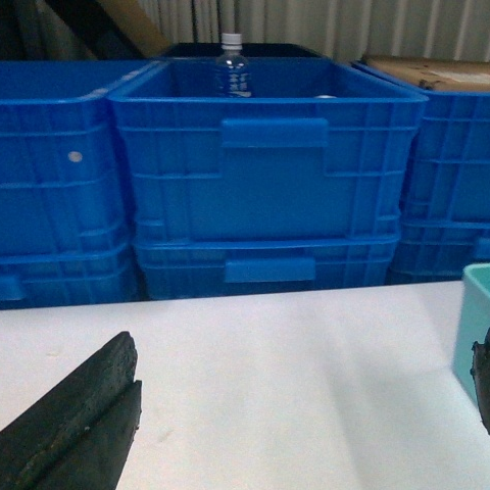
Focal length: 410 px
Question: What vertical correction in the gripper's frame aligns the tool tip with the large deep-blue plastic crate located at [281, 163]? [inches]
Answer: 2.7 inches down

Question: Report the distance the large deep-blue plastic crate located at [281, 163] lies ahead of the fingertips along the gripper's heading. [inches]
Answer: 13.7 inches

